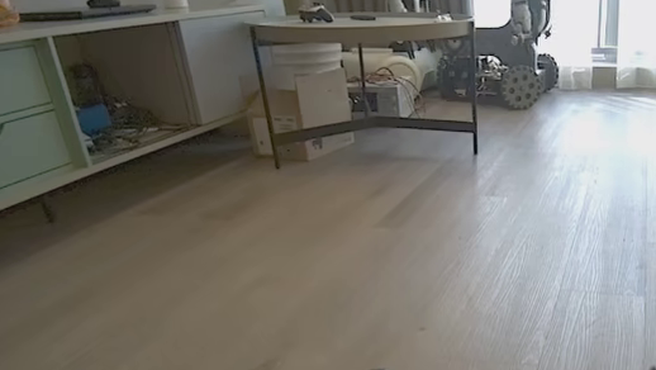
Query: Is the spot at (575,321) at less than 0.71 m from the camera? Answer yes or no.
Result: no
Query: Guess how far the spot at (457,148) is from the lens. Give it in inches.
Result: Looks like 95.2 in.
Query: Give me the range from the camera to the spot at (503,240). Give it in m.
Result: Roughly 1.525 m.
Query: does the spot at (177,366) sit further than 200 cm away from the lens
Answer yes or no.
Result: no
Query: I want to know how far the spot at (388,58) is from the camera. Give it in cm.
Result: Close to 311.5 cm.
